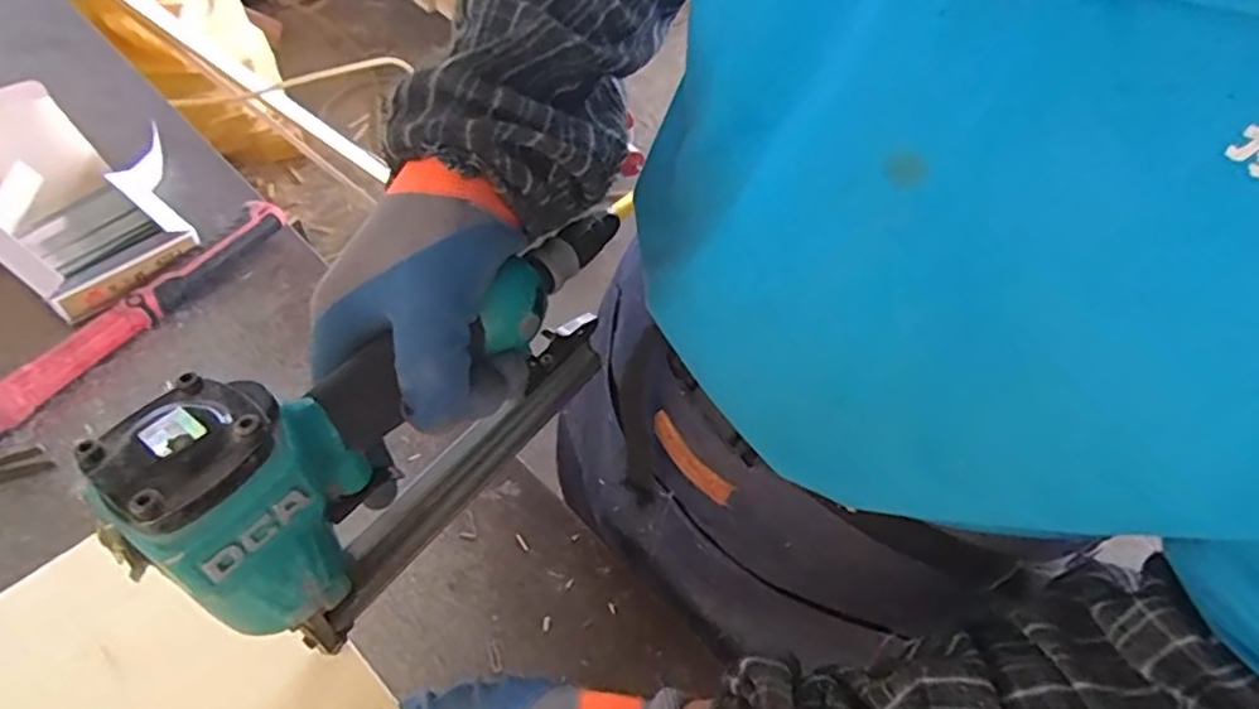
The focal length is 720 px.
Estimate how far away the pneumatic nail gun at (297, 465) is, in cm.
33.3
